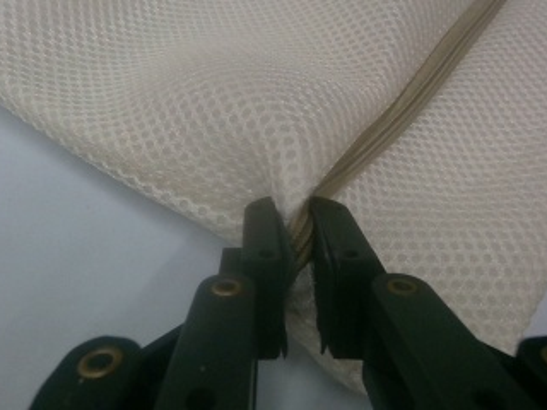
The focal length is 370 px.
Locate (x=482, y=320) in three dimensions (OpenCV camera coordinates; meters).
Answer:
(0.055, 0.031, 0.100)

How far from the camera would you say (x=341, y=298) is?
0.08m

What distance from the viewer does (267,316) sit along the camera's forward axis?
0.08 meters

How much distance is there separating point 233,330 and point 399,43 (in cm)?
14.9

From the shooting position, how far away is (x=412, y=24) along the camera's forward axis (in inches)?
6.52

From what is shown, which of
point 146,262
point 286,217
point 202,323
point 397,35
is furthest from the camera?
point 397,35

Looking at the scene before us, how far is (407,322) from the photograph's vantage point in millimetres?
62

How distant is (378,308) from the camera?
67 mm

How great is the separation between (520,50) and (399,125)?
83mm

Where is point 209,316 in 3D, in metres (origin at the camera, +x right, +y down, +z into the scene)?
(-0.011, 0.019, 0.063)

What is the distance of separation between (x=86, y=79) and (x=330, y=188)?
0.354ft

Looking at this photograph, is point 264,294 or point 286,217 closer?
point 264,294

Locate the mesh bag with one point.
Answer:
(154, 103)

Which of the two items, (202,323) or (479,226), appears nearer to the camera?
(202,323)

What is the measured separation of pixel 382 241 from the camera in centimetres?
11.3

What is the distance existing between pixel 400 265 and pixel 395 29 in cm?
11.0

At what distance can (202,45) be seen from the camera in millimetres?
161

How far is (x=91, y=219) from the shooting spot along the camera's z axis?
5.21 inches
